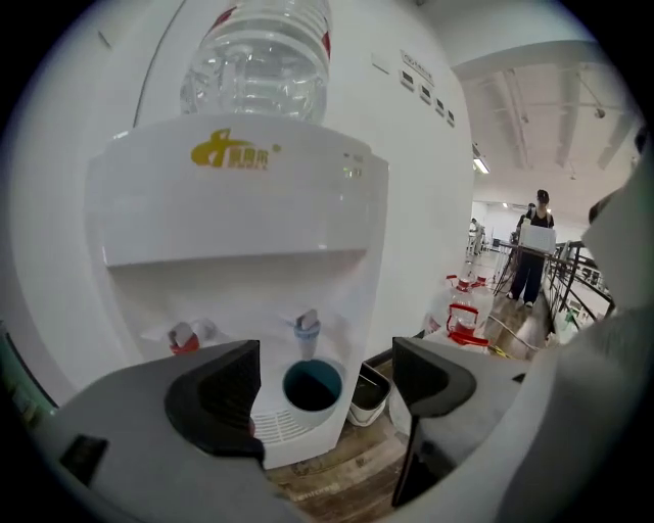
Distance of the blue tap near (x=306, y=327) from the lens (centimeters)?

About 13.0 centimeters from the camera.

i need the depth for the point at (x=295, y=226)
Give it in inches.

Roughly 4.6 inches.

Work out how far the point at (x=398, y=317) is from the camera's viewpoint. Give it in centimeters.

Maybe 69.8 centimeters.

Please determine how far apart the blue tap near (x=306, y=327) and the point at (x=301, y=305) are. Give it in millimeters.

Just about 50 millimeters.

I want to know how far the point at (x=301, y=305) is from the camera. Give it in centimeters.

That's 17.8 centimeters.

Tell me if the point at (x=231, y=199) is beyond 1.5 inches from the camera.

yes

